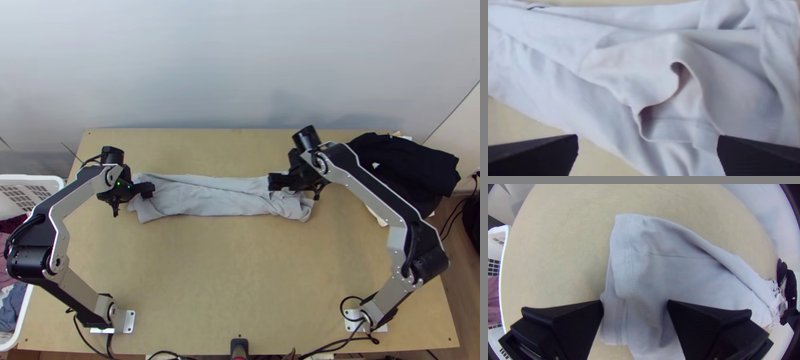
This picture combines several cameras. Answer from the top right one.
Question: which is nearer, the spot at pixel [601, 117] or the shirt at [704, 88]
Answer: Comparing the spot at pixel [601, 117] with the shirt at [704, 88], the nearer to the camera is the shirt at [704, 88].

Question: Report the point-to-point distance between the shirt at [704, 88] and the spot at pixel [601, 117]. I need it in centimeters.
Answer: The straight-line distance between the shirt at [704, 88] and the spot at pixel [601, 117] is 9.8 centimeters.

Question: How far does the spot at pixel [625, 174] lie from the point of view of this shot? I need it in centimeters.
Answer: In camera coordinates, the spot at pixel [625, 174] has a depth of 23.5 centimeters.

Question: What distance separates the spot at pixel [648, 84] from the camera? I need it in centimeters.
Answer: The camera depth at the spot at pixel [648, 84] is 17.6 centimeters.

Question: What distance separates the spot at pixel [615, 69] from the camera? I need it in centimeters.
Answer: The image puts the spot at pixel [615, 69] at a depth of 18.8 centimeters.

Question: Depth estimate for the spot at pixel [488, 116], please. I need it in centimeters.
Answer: The spot at pixel [488, 116] sits 32.5 centimeters from the camera.

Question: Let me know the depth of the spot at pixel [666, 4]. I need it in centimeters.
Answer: The spot at pixel [666, 4] is at a depth of 22.4 centimeters.

